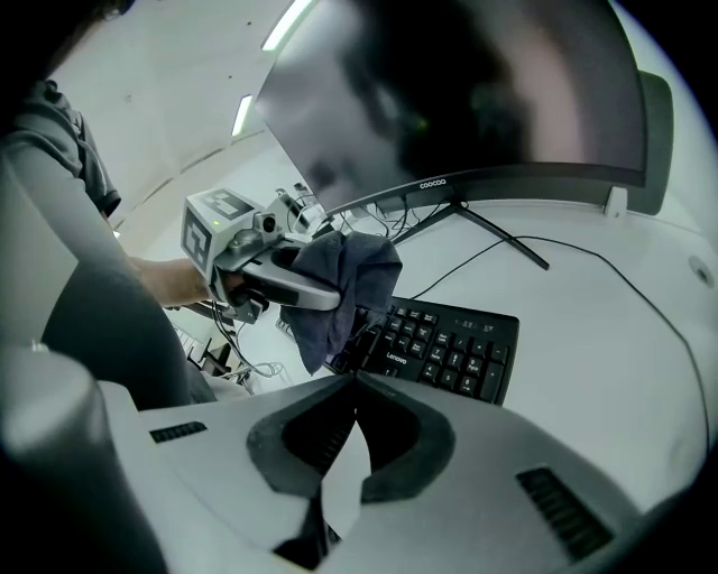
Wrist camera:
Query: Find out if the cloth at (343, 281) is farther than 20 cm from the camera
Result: no
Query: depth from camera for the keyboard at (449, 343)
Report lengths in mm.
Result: approx. 164 mm
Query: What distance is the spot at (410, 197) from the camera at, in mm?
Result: approx. 399 mm
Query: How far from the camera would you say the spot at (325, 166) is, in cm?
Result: approx. 32.0 cm
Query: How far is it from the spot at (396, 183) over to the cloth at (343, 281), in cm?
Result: approx. 22.4 cm
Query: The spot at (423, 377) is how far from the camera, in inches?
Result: approx. 6.2 in
